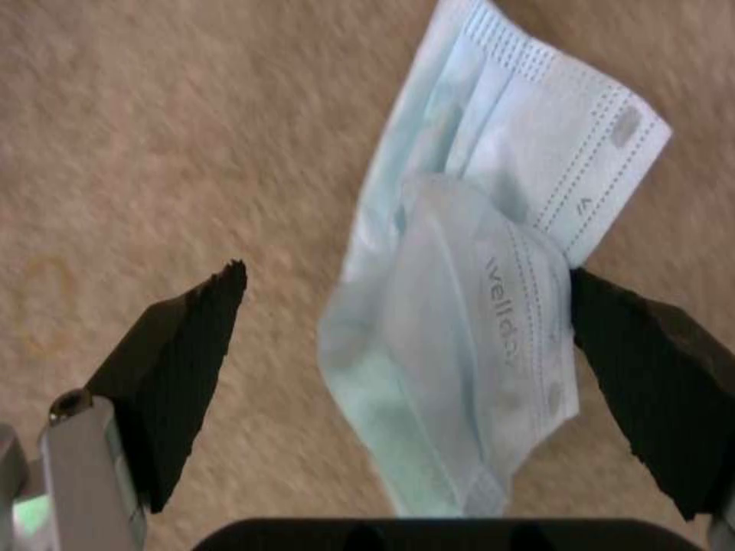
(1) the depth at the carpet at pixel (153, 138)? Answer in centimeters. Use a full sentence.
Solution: The depth of the carpet at pixel (153, 138) is 17.0 cm.
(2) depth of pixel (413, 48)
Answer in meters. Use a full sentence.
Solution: The distance from the camera to pixel (413, 48) is 0.134 m.
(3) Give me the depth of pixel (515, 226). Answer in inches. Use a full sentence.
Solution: The range from the camera to pixel (515, 226) is 4.4 in.
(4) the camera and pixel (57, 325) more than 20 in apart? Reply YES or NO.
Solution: NO.
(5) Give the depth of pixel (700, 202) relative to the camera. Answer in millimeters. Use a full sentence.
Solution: The camera sees pixel (700, 202) at a depth of 112 mm.
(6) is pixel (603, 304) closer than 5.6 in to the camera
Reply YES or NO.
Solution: YES.
